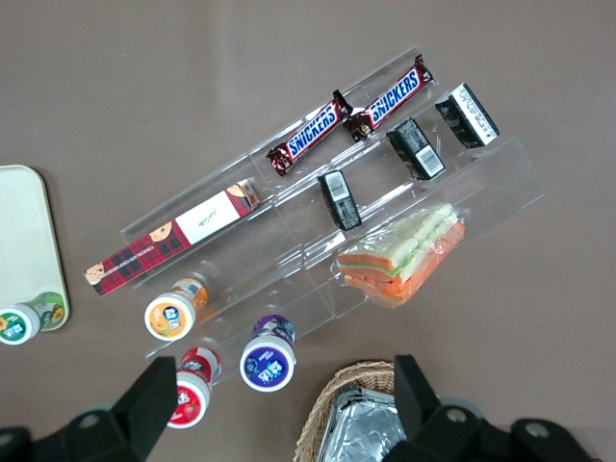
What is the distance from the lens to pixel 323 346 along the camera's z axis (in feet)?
2.031

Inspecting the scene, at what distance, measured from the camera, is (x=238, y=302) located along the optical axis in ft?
1.961

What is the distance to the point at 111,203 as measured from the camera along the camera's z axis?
0.581 m

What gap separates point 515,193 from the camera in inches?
22.75

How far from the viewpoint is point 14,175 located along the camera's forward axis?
571mm

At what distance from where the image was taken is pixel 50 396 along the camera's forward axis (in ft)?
2.067

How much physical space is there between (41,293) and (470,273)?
27.43 inches

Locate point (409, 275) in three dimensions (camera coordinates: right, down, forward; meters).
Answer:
(0.092, 0.042, 0.350)

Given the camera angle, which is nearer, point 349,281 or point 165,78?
point 349,281

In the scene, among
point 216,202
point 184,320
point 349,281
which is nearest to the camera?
point 349,281

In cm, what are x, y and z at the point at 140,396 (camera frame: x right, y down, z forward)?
(-5.2, 5.0, 11.2)

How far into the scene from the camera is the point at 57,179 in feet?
1.888

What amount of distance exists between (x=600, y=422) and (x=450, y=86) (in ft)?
2.068

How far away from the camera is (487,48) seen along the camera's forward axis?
21.57 inches

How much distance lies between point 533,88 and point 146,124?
23.27 inches

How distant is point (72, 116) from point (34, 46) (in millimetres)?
111

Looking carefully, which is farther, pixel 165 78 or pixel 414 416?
pixel 165 78
